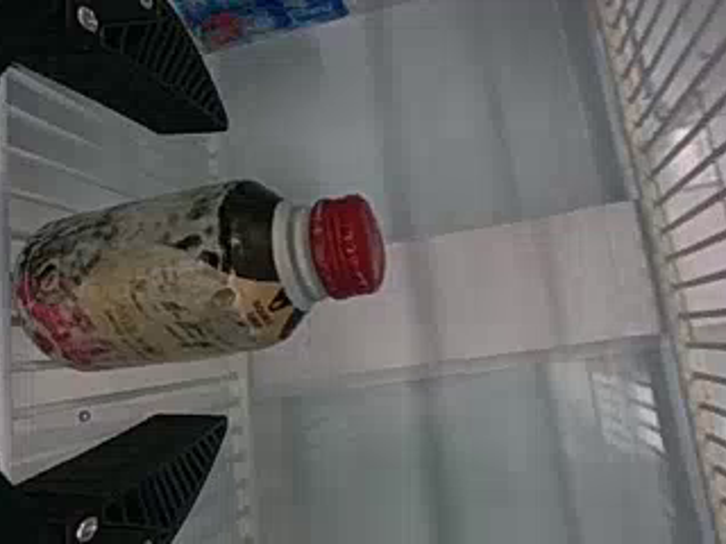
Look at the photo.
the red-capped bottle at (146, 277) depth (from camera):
18 centimeters
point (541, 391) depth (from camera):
31 centimeters
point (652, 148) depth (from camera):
27 centimeters
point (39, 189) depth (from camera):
22 centimeters
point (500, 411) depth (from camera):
32 centimeters
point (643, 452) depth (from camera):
29 centimeters
